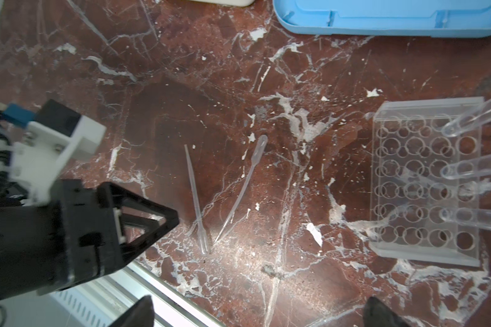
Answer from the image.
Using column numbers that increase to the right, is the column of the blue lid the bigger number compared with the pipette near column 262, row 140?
yes
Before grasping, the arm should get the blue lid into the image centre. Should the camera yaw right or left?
right
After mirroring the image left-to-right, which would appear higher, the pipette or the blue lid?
the blue lid
